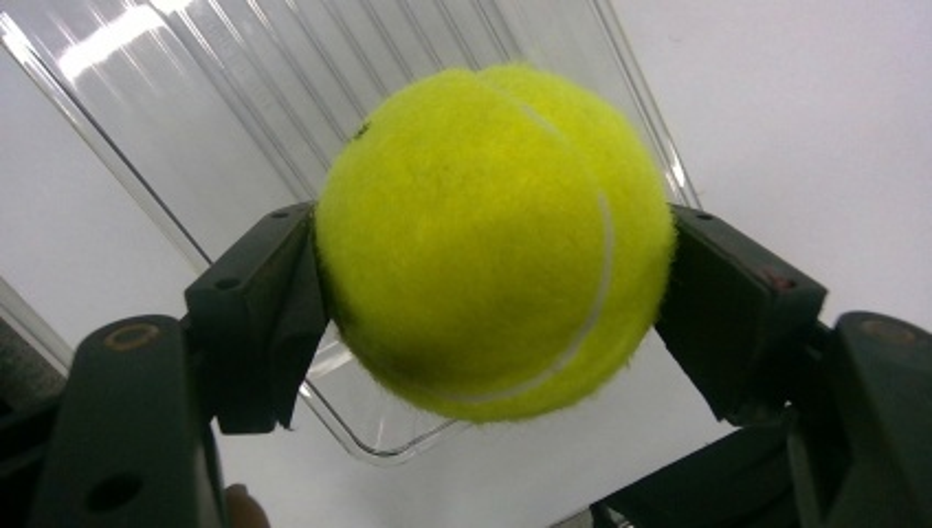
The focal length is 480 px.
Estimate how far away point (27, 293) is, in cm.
17.4
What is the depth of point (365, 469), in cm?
20.8
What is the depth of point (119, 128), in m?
0.158
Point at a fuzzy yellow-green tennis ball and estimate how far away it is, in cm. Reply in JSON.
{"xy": [493, 214], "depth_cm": 5.9}
